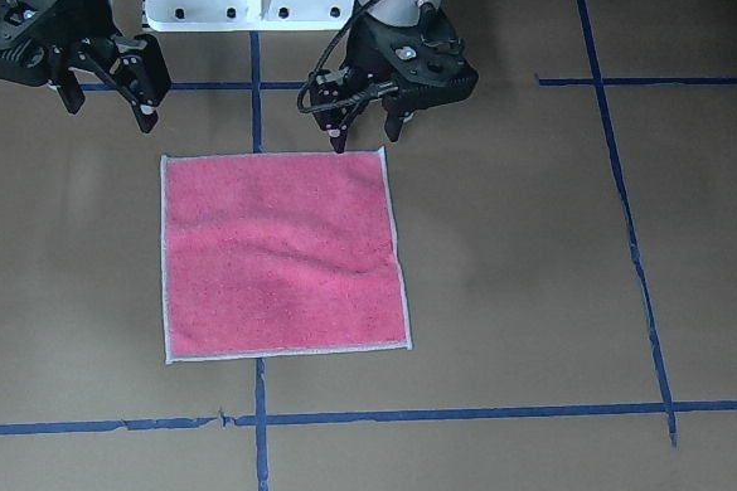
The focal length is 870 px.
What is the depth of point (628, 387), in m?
0.87
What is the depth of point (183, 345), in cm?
85.7
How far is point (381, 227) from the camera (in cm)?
92.3
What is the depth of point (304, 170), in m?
0.95
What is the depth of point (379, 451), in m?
0.83
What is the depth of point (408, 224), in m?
0.93
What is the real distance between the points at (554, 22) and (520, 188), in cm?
24.7
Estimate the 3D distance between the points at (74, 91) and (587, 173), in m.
0.55
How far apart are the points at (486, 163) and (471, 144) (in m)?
0.03
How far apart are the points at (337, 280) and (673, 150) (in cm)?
42.2
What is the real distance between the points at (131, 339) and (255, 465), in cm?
17.8
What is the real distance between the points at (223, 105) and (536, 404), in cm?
47.2
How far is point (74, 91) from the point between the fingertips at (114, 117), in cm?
4.2
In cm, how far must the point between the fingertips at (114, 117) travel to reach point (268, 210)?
19.1
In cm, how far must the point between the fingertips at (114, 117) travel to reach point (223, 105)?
19.2
